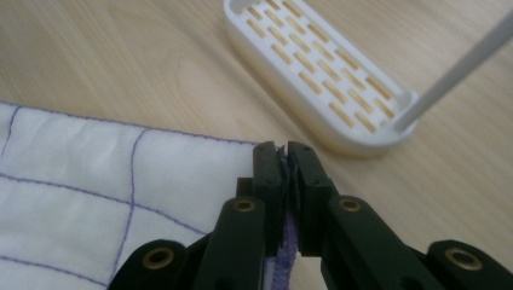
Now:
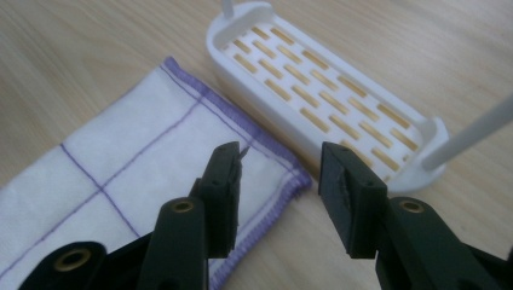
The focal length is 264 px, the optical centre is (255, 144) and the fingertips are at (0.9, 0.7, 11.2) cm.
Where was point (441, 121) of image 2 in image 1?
[415, 94]
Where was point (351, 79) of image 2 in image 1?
[347, 53]
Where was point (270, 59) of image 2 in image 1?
[278, 28]
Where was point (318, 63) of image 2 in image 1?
[320, 36]
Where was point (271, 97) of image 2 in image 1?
[276, 59]
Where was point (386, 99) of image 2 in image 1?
[374, 73]
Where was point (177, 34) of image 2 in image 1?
out of view
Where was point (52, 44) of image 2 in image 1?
out of view
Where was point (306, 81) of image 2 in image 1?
[307, 50]
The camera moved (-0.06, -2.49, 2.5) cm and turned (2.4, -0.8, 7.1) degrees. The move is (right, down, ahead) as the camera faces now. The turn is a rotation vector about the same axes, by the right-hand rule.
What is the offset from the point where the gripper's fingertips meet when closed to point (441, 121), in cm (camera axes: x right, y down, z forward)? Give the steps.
Same point in image 1: (415, 94)
Lens distortion: small
With the camera's turn undone = (415, 94) rotated by (-2.4, 0.8, -7.1) degrees = (412, 85)
Shift in y = 85 − 121 = -36 px
Pixels from centre = 85 − 144 = -59 px
Depth = (focal length × move down − pixels from centre × move ahead) / shift = (264 × (-2.49) − (-59) × 2.5) / (-36) = (-657.36 − (-147.5)) / (-36) = -509.86 / (-36) = 14.2 cm
Right of the camera = (x − centre x) × depth / focal length = (441 − 255) × 14.2 / 264 = 10.0 cm
Down from the camera = (y − centre y) × depth / focal length = (121 − 144) × 14.2 / 264 = -1.2 cm
Offset = (right, down, depth) − fingertips = (10.0, -1.2, 14.2) − (0.9, 0.7, 11.2) = (9.1, -1.9, 3.0) cm
Between the fingers? no
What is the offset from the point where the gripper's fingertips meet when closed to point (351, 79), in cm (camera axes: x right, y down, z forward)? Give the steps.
Same point in image 1: (347, 53)
Lens distortion: small
With the camera's turn undone = (347, 53) rotated by (-2.4, 0.8, -7.1) degrees = (339, 54)
Shift in y = 54 − 79 = -25 px
Pixels from centre = 54 − 144 = -90 px
Depth = (focal length × move down − pixels from centre × move ahead) / shift = (264 × (-2.49) − (-90) × 2.5) / (-25) = (-657.36 − (-225)) / (-25) = -432.36 / (-25) = 17.3 cm
Right of the camera = (x − centre x) × depth / focal length = (351 − 255) × 17.3 / 264 = 6.3 cm
Down from the camera = (y − centre y) × depth / focal length = (79 − 144) × 17.3 / 264 = -4.3 cm
Offset = (right, down, depth) − fingertips = (6.3, -4.3, 17.3) − (0.9, 0.7, 11.2) = (5.4, -5.0, 6.1) cm
Between the fingers? no
